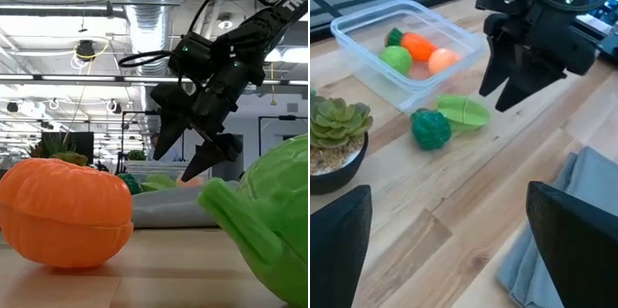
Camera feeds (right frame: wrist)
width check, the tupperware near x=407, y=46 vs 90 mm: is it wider yes
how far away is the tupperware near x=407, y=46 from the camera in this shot roughly 19.4 in
